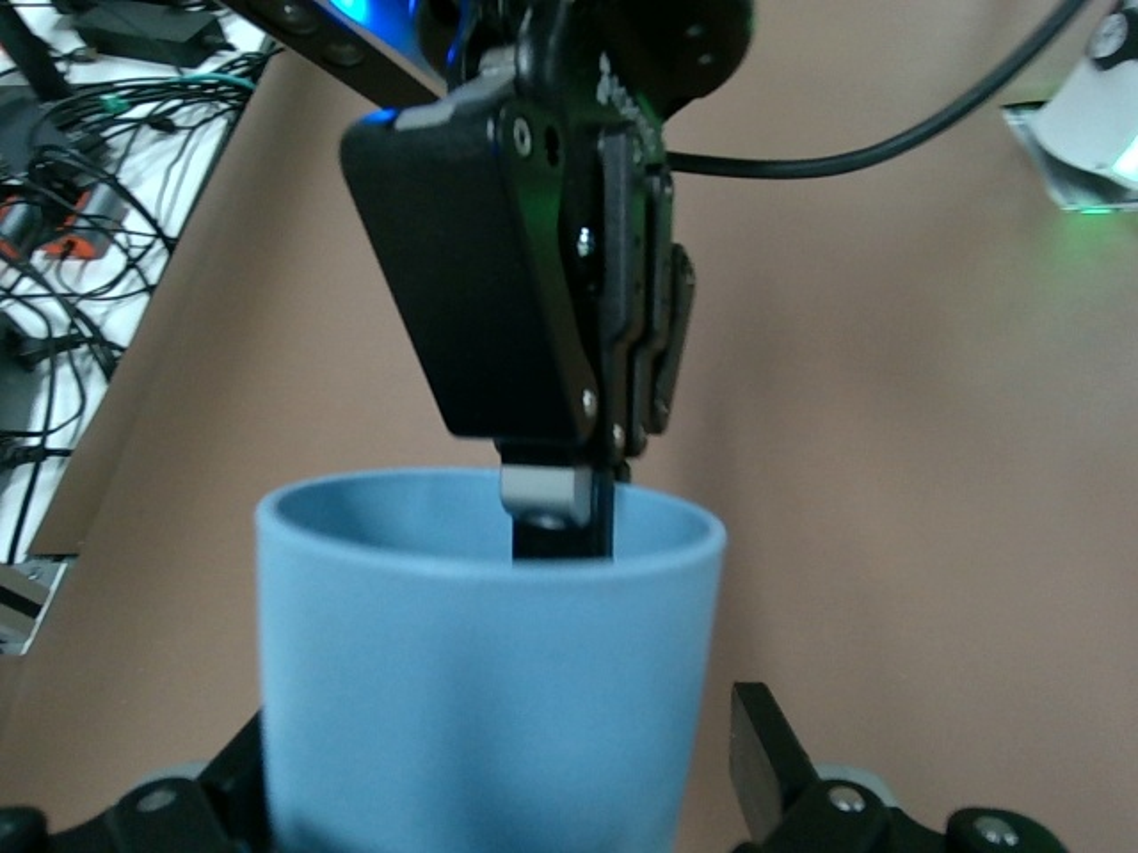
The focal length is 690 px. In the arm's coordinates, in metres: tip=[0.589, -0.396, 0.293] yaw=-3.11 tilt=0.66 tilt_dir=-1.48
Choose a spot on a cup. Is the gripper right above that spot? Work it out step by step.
Cup: at (468, 701)
Spot straight below the gripper: (531, 694)
Offset right in the picture ≈ -0.003 m
Offset up in the picture ≈ -0.014 m
Picture right, in the arm's axes = (cos(yaw), sin(yaw)) = (cos(-3.11), sin(-3.11)) = (-1.000, -0.032)
Picture up, in the arm's axes = (-sin(yaw), cos(yaw)) = (0.032, -1.000)
Move = offset right × picture right + offset up × picture up = -0.003 × (-1.000, -0.032) + (-0.014) × (0.032, -1.000) = (0.003, 0.014) m
Goal = tip + move = (0.589, -0.396) + (0.003, 0.014) = (0.592, -0.382) m
Distance to move = √(0.003² + 0.014²) = 0.014 m
Lined up (within 0.02 m)? 0.014 < 0.02, so yes
